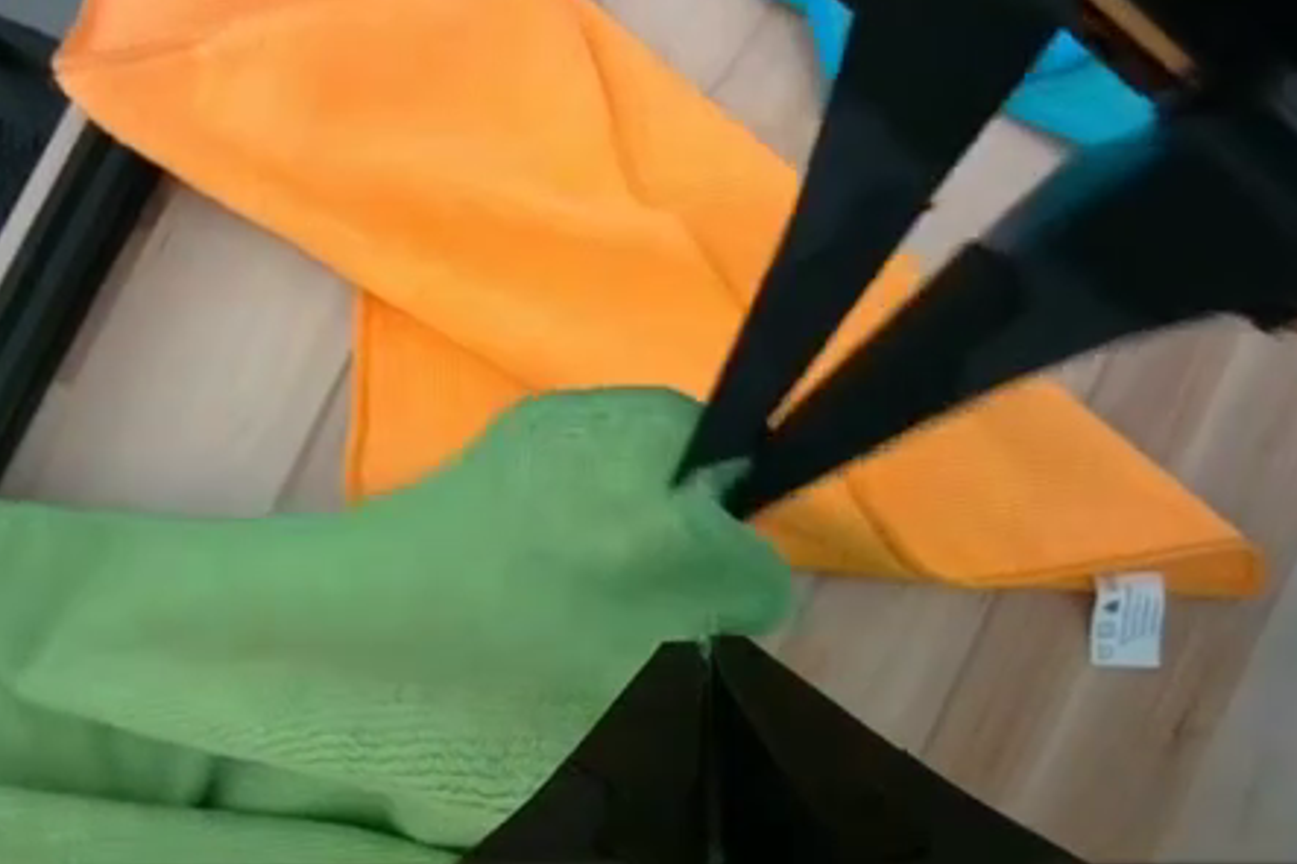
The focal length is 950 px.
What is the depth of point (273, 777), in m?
0.302
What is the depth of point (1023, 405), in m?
0.296
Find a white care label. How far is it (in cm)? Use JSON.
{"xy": [1125, 613], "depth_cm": 29.2}
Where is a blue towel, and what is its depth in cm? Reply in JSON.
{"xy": [1075, 101], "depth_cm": 30.7}
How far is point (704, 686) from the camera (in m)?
0.092
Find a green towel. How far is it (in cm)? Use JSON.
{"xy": [288, 692], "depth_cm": 25.3}
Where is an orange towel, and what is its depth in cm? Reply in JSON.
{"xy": [437, 124], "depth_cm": 31.1}
